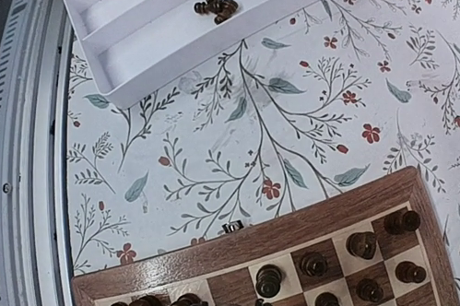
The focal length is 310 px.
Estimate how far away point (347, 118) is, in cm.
24.8
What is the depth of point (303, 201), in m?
0.237
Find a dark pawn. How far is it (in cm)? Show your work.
Position in the image: (269, 276)
Edges: (256, 278), (280, 284)
Size in pixels = √((280 − 256)² + (284 − 278)²) = 25 px
Real size ≈ 1.6 cm
Depth = focal length × real size / size in pixels = 310 × 1.6 / 25 = 19.8 cm
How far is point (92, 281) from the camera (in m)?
0.219
